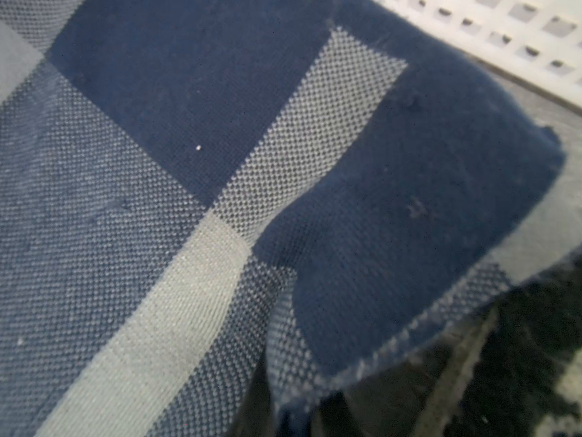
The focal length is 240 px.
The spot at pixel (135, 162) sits 0.093 meters from the camera.
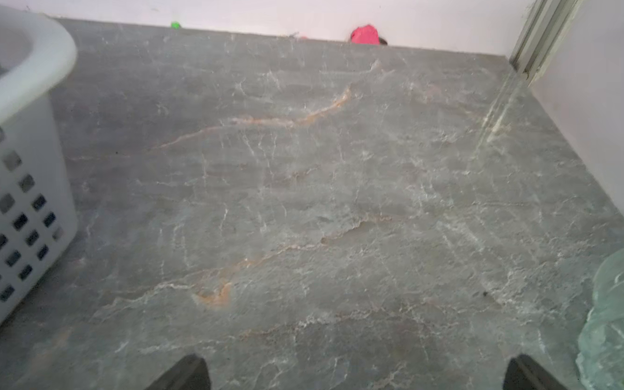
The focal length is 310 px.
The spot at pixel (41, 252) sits 0.173 meters from the camera.
